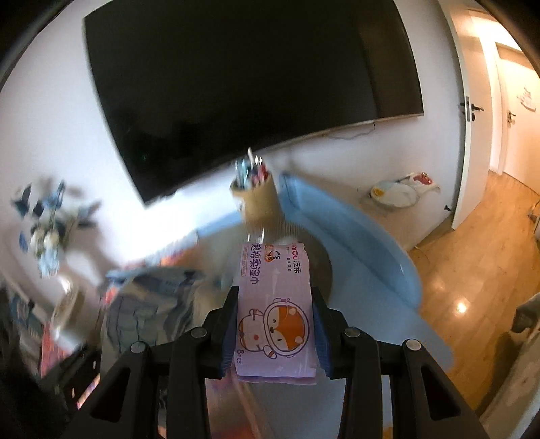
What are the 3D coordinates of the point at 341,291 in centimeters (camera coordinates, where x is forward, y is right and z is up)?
(31.6, 11.1, -8.5)

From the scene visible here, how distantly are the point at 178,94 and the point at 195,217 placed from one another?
342mm

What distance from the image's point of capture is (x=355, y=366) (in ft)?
0.19

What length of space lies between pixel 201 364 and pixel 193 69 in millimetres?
460

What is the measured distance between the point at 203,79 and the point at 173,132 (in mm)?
125

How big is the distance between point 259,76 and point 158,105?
215mm

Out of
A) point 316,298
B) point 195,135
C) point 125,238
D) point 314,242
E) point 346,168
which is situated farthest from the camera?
point 346,168

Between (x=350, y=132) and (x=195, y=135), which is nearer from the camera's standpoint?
(x=195, y=135)

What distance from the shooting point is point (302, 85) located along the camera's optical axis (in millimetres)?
384

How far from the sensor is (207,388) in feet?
0.75

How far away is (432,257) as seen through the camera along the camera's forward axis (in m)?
1.16

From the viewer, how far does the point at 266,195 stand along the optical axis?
0.42m

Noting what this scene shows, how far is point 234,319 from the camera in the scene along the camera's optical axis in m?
0.09

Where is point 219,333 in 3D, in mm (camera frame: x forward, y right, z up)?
(79, -22, -39)

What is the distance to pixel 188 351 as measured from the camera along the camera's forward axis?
6.5 centimetres

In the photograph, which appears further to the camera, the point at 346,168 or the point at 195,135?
the point at 346,168

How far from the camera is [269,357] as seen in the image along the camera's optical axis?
89 mm
